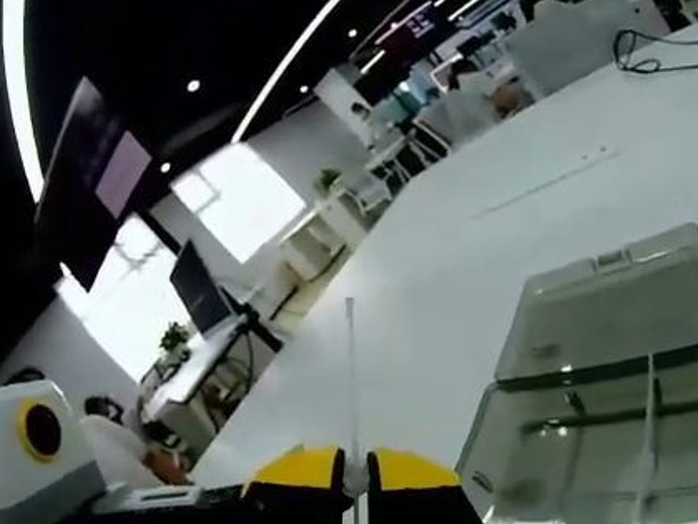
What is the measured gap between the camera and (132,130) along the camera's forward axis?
2.196ft

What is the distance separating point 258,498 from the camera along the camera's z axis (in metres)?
0.068

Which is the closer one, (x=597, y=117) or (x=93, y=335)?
(x=597, y=117)

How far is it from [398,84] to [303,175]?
2.590m

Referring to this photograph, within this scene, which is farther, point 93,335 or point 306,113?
point 306,113

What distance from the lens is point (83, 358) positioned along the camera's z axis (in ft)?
11.476

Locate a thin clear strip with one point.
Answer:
(353, 385)

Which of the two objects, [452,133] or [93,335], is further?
[93,335]

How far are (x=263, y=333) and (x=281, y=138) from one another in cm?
527.0

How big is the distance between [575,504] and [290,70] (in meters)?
5.806

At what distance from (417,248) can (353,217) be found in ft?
10.685

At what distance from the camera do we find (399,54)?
97.09 inches

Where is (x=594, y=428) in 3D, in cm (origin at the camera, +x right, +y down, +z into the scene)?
(15.0, 9.8, 15.8)

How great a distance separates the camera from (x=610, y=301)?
0.193 metres

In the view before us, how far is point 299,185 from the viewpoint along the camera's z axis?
5.563 meters

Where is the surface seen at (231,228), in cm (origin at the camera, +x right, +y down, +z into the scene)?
(-173.5, -51.2, 501.4)

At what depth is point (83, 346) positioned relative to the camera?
355.2cm

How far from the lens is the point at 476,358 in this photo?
30.1cm
